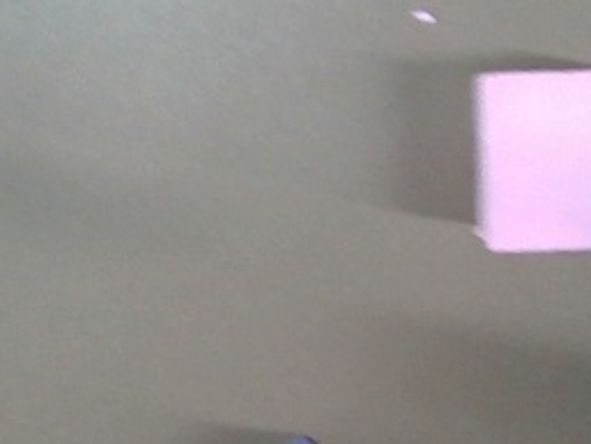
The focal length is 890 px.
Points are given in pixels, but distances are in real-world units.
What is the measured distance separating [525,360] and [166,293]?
0.518 ft

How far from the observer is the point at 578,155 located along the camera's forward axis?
0.303m

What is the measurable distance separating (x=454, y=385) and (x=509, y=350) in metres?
0.028

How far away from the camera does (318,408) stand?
1.298ft

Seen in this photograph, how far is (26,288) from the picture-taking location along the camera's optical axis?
409mm

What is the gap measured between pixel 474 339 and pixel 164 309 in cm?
13.6

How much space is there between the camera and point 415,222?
0.376 metres

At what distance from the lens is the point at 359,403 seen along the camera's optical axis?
39.3cm

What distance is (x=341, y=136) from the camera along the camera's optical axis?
1.231 ft

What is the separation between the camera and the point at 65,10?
0.385 m

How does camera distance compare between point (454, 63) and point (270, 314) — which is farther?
point (270, 314)

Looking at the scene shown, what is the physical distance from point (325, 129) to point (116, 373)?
0.147 m

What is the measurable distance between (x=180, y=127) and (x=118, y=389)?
0.405 ft

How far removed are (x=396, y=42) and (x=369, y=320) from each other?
0.119 m

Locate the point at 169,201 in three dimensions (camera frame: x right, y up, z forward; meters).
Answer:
(-0.055, 0.009, 0.391)

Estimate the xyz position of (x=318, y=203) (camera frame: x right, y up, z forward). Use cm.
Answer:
(1.0, 0.8, 38.1)

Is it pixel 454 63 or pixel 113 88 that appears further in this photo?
pixel 113 88

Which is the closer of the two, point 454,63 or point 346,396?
point 454,63

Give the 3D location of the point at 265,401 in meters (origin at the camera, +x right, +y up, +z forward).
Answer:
(-0.013, -0.079, 0.399)

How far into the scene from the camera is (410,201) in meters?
0.375

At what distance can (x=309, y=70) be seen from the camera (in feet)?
1.223
